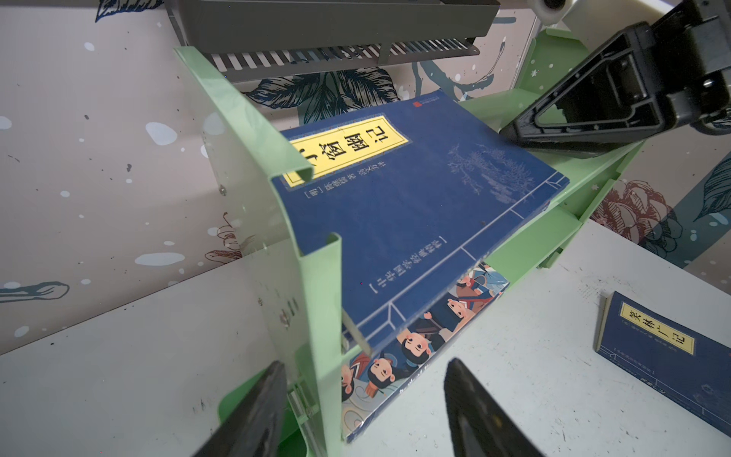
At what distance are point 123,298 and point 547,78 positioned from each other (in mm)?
789

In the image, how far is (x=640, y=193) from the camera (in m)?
0.603

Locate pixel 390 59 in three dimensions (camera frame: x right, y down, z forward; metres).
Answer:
(0.032, -0.187, 0.315)

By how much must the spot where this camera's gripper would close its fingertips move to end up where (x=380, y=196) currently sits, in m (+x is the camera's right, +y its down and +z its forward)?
(0.010, -0.065, 0.052)

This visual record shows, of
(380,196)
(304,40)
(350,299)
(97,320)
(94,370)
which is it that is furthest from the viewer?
(97,320)

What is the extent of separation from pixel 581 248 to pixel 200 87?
729 mm

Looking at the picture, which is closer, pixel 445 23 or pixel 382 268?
pixel 382 268

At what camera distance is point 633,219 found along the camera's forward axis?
0.630 meters

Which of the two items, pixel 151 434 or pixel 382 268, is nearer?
pixel 382 268

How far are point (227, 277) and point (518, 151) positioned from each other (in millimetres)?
488

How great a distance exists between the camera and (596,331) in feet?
1.419

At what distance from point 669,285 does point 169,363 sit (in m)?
0.899

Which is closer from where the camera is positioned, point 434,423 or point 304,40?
point 304,40

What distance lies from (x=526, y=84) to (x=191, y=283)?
67.7 cm

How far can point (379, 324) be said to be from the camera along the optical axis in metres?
0.105

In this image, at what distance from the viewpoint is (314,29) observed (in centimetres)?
24.2

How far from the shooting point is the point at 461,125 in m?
0.207

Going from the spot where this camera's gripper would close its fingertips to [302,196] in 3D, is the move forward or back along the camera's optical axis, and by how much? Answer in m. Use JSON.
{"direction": "forward", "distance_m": 0.047}

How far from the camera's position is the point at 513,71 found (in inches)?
28.06

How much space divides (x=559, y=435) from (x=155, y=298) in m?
0.630

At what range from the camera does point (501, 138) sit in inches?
8.04

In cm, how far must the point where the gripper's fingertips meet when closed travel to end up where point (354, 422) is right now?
14.4

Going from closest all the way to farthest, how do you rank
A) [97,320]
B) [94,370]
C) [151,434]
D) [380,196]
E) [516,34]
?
[380,196] → [151,434] → [94,370] → [97,320] → [516,34]

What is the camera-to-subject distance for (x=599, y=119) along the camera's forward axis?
20.2 centimetres

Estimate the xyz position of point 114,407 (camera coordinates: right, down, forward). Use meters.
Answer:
(-0.318, 0.220, 0.327)

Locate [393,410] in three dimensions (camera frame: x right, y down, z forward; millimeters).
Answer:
(39, 231, 339)

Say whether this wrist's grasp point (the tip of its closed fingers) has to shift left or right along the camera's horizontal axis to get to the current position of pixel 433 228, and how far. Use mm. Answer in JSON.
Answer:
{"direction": "right", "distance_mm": 38}
